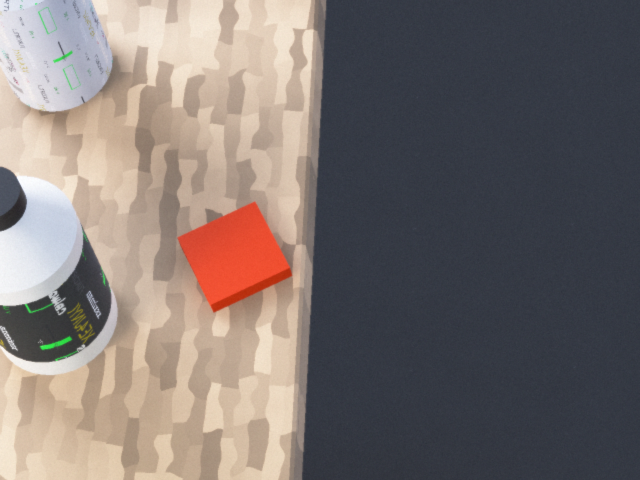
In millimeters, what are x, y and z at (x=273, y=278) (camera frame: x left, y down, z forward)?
(25, 20, 1135)

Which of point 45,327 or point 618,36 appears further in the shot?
point 618,36

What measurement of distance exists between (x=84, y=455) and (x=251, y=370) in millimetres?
97

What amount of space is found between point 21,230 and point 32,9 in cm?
14.3

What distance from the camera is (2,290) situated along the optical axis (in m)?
1.05

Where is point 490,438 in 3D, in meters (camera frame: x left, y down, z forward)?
(-0.155, 0.181, 1.952)

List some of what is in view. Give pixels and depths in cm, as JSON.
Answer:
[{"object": "tile", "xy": [234, 256], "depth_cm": 114.1}]

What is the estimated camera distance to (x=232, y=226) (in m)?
1.15

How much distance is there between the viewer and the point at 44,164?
119.7 centimetres

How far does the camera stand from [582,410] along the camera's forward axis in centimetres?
195.3

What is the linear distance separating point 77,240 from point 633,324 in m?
1.01

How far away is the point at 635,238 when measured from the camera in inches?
79.97

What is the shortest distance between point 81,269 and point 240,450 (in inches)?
4.86

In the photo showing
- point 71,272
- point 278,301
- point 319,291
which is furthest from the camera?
point 319,291

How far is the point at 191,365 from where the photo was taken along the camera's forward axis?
44.22 inches

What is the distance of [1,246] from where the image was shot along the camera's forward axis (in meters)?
1.04

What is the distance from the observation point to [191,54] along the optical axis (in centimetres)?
122.0

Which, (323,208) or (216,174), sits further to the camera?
(323,208)
